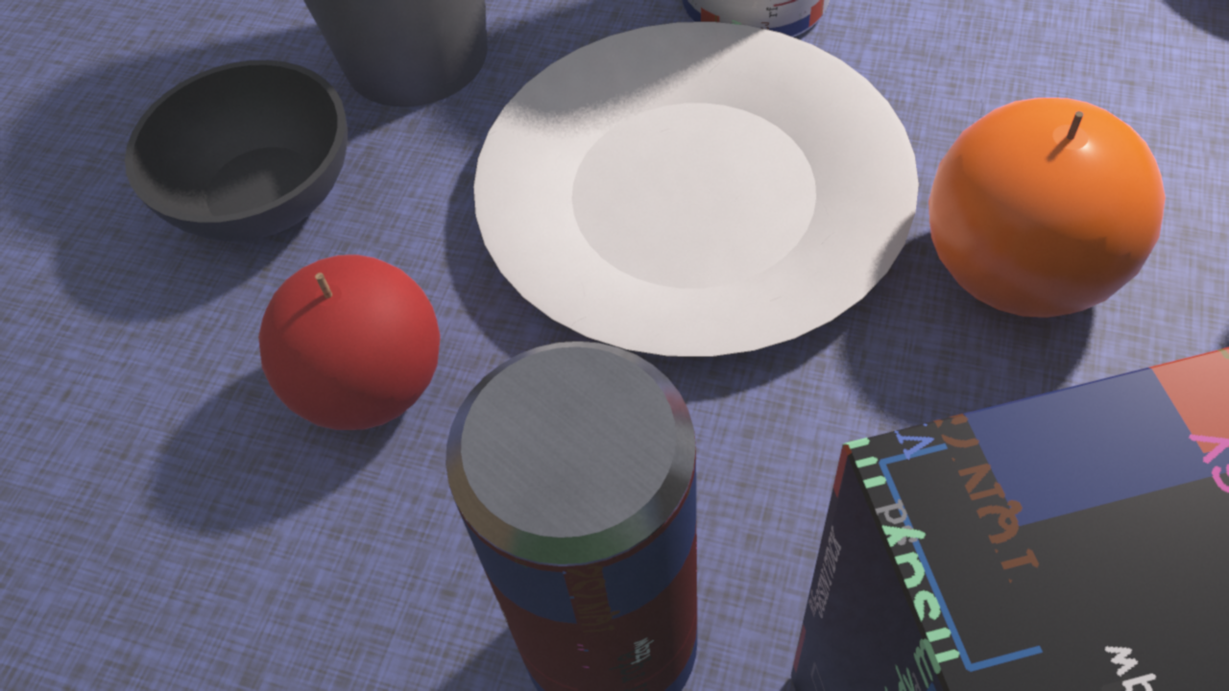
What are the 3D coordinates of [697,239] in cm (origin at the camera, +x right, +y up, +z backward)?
(3.2, 4.0, -42.3)

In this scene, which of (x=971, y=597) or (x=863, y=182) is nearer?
(x=971, y=597)

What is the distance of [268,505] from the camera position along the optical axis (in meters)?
0.378

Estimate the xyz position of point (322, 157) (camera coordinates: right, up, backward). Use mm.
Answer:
(-119, 77, -455)

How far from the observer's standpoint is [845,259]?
1.325ft

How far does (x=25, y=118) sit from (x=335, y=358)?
245 millimetres

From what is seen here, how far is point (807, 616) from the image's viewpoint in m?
0.287

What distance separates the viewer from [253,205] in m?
0.448

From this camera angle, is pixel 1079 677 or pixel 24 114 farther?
pixel 24 114

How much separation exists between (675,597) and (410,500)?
0.139 m

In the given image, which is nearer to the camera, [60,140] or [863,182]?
[863,182]

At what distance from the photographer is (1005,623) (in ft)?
0.622

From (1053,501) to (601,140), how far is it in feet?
0.951

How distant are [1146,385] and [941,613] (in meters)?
0.064

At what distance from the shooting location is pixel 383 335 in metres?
0.354

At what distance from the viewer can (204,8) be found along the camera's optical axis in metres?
0.523

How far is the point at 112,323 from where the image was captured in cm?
42.5
